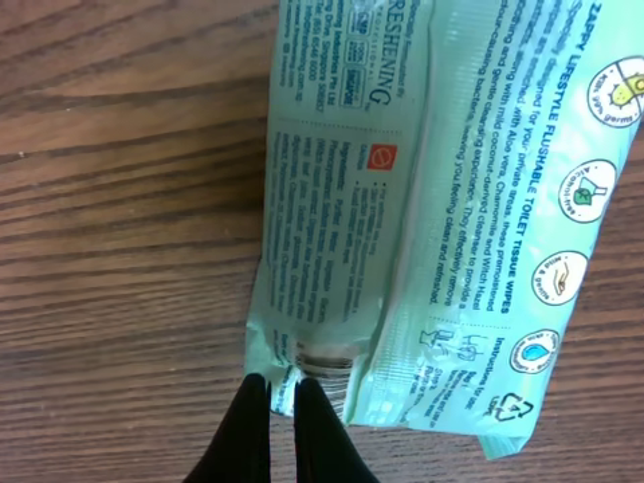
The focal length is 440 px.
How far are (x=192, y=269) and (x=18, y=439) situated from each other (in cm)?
9.3

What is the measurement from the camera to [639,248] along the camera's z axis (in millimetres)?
119

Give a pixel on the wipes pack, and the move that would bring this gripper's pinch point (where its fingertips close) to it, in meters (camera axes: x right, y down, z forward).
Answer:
(462,201), offset (0.031, -0.042, -0.013)

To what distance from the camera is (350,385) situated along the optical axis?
0.095 m

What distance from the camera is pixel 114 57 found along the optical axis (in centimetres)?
10.6

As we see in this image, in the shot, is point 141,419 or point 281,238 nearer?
point 281,238

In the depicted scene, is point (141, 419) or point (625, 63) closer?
point (625, 63)

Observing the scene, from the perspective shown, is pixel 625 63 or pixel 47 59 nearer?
pixel 625 63

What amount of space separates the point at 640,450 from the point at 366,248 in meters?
0.120

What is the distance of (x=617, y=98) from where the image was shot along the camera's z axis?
0.079 meters

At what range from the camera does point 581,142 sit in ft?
0.262

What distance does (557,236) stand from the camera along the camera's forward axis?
0.278 feet

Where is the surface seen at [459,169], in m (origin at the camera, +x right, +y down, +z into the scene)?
(0.025, -0.013, 0.080)

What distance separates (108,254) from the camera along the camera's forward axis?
0.122 meters

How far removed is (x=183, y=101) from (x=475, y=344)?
0.090 m

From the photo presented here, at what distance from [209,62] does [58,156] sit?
0.050 m

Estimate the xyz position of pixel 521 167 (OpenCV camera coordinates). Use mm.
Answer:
(36, -13, 80)

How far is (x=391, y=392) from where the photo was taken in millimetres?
95
